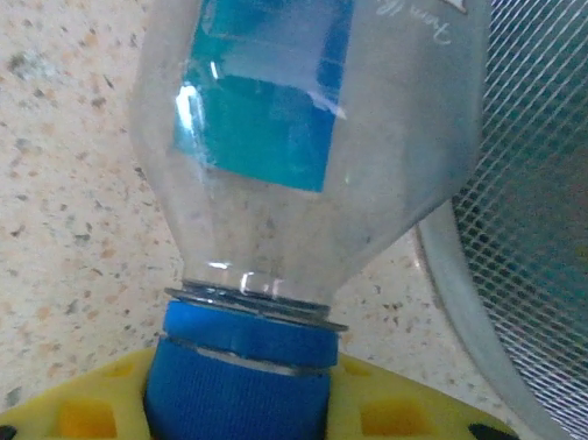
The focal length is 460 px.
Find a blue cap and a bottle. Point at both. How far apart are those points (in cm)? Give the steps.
Blue cap: at (242, 420), depth ≈ 6.3 cm
Bottle: at (304, 114), depth ≈ 6.9 cm
Offset in the image plane ≈ 4.5 cm
Depth offset = 6.9 - 6.3 = 0.6 cm
Total distance = √(offset in the image plane² + depth offset²) = √(4.5² + 0.6²) = 4.5 cm
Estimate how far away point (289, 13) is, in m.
0.069
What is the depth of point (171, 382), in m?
0.068
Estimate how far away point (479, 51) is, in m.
0.078
